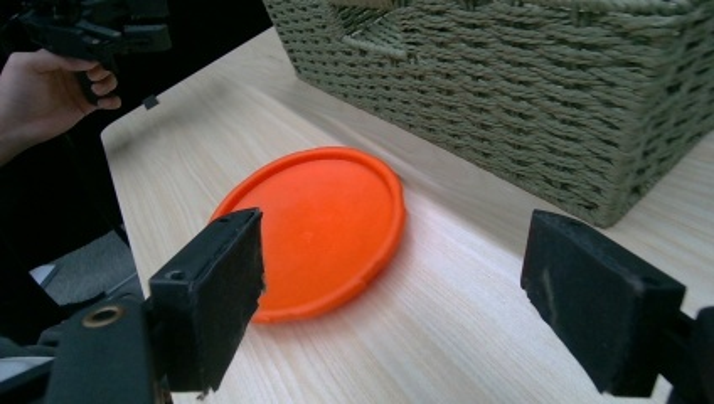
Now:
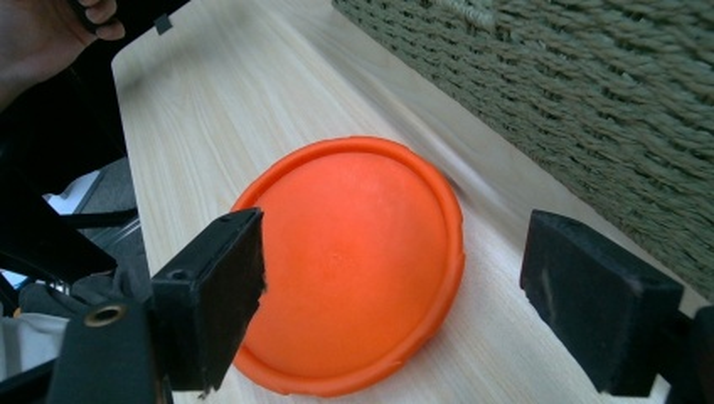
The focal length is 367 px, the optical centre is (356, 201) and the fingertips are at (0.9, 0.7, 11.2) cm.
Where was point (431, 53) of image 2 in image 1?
[371, 89]
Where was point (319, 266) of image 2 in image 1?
[293, 242]
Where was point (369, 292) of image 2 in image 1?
[334, 251]
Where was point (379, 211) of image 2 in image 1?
[341, 198]
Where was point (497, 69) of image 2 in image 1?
[414, 85]
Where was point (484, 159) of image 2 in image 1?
[415, 156]
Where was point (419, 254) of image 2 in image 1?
[372, 218]
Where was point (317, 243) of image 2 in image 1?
[291, 227]
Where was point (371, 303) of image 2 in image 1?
[336, 258]
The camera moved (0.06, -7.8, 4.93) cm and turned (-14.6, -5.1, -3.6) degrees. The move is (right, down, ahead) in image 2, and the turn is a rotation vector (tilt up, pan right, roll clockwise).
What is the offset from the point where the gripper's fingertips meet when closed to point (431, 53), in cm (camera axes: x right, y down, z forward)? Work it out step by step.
In image 1: (371, 89)
Lens distortion: small
Corrected for the turn = (371, 89) rotated by (14.6, 5.1, 3.6) degrees = (419, -24)
Disparity in y = -24 - 53 = -77 px
Pixels from centre = -24 - 201 = -225 px
Depth = (focal length * move down - pixels from centre * move ahead) / disparity = (367 * (-7.8) - (-225) * 4.93) / (-77) = (-2862.6 - (-1109.25)) / (-77) = -1753.35 / (-77) = 22.8 cm
Right of the camera ~ 4.7 cm
Down from the camera ~ -9.3 cm
From the fingertips = (right, down, depth) - fingertips = (4.7, -9.3, 22.8) - (0.9, 0.7, 11.2) = (3.8, -10.0, 11.6) cm
Between the fingers? no
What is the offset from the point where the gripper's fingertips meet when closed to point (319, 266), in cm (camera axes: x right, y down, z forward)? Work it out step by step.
In image 1: (293, 242)
Lens distortion: small
Corrected for the turn = (293, 242) rotated by (14.6, 5.1, 3.6) degrees = (327, 145)
Disparity in y = 145 - 266 = -121 px
Pixels from centre = 145 - 201 = -56 px
Depth = (focal length * move down - pixels from centre * move ahead) / disparity = (367 * (-7.8) - (-56) * 4.93) / (-121) = (-2862.6 - (-276.08)) / (-121) = -2586.52 / (-121) = 21.4 cm
Right of the camera = (x - centre x) * depth / focal length = (319 - 356) * 21.4 / 367 = -2.2 cm
Down from the camera = (y - centre y) * depth / focal length = (266 - 201) * 21.4 / 367 = 3.8 cm
From the fingertips = (right, down, depth) - fingertips = (-2.2, 3.8, 21.4) - (0.9, 0.7, 11.2) = (-3.1, 3.1, 10.2) cm
Between the fingers? no
